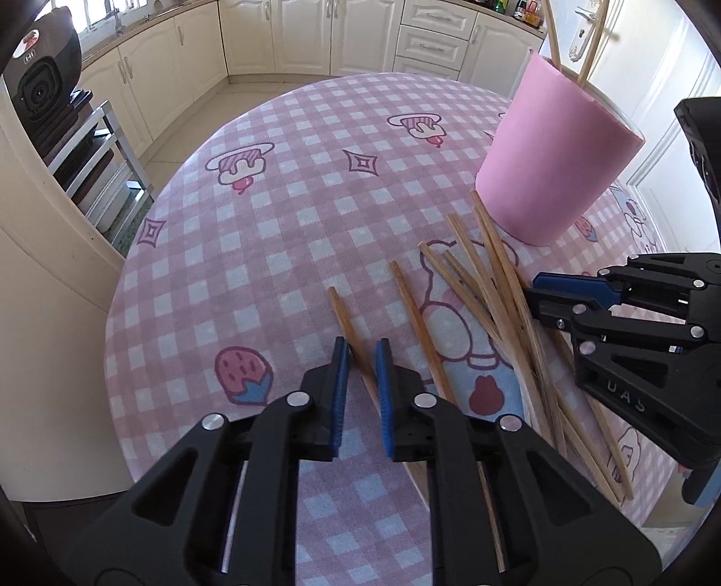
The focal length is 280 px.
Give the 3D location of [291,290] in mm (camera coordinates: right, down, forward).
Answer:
(-35, 6, 136)

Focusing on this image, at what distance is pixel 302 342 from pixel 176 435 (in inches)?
3.25

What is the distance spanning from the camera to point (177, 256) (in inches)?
5.41

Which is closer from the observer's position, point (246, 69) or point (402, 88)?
point (402, 88)

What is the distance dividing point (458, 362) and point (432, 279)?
4.6 cm

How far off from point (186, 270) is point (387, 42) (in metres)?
1.747

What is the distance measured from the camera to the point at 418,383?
0.304ft

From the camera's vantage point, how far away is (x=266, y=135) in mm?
190

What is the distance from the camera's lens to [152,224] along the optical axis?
146 millimetres

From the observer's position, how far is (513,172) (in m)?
0.139

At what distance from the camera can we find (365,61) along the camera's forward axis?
133.8cm

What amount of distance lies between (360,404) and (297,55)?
1.978 meters

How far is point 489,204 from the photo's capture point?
6.68 inches

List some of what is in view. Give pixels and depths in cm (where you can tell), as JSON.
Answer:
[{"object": "pink cup", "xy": [549, 166], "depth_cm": 11.5}, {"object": "black appliance", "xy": [40, 85]}, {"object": "pink checkered cloth", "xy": [270, 225], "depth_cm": 15.2}]

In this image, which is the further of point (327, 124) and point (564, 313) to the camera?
point (327, 124)

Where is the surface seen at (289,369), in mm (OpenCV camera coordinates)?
(-33, 42, 119)

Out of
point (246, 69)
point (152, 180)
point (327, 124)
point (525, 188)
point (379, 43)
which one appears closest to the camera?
point (525, 188)

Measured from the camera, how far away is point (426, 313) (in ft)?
0.449
